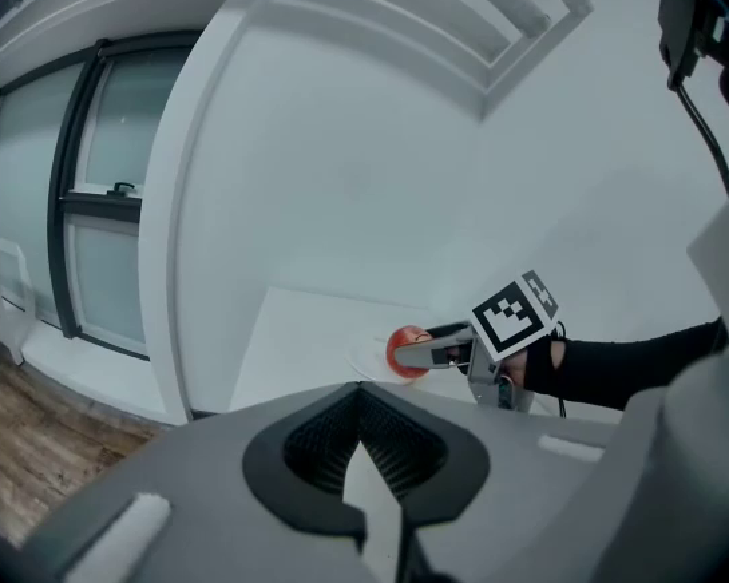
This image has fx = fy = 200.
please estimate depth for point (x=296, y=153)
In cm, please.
50.0 centimetres
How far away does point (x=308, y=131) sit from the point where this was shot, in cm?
48.5 centimetres
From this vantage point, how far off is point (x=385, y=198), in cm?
62.1 centimetres
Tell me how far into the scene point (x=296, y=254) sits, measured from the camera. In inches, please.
23.7 inches
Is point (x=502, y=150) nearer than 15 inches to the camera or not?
No
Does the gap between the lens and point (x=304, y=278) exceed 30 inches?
No
